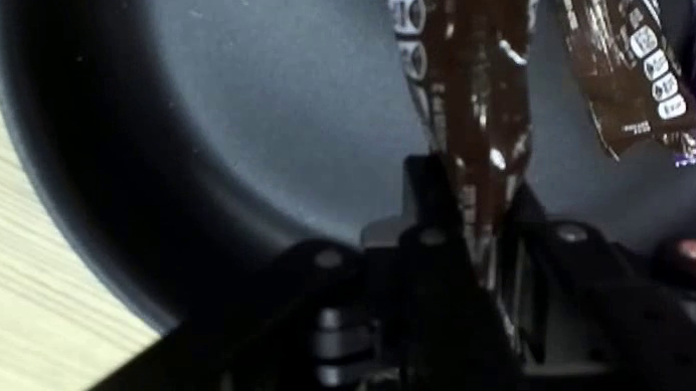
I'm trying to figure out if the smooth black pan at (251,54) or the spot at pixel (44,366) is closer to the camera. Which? the smooth black pan at (251,54)
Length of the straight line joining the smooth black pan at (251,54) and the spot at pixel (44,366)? approximately 0.187m
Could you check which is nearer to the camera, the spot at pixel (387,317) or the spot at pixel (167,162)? the spot at pixel (387,317)
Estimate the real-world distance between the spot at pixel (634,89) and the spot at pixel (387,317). approximately 0.146m
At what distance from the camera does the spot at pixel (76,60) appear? approximately 0.224m
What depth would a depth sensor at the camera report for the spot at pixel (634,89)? approximately 0.230m
